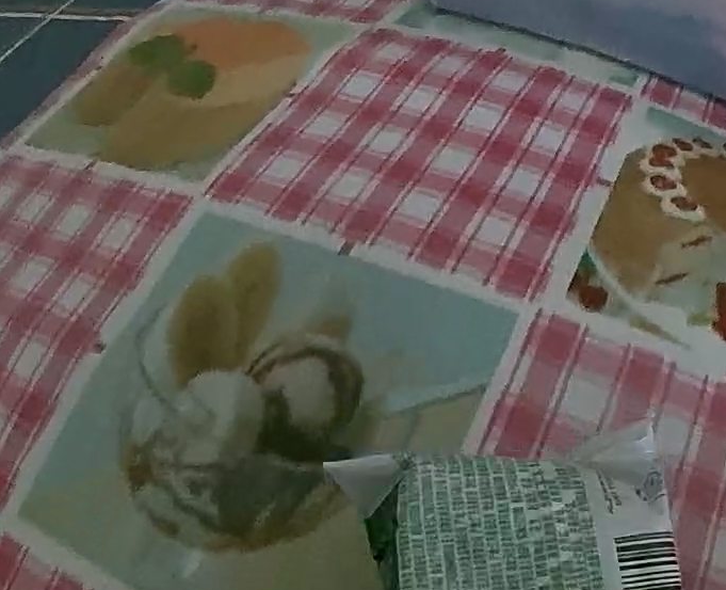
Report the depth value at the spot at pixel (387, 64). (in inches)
10.4in.
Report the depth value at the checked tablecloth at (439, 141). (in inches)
9.2in.
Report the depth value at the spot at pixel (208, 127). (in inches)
10.0in.
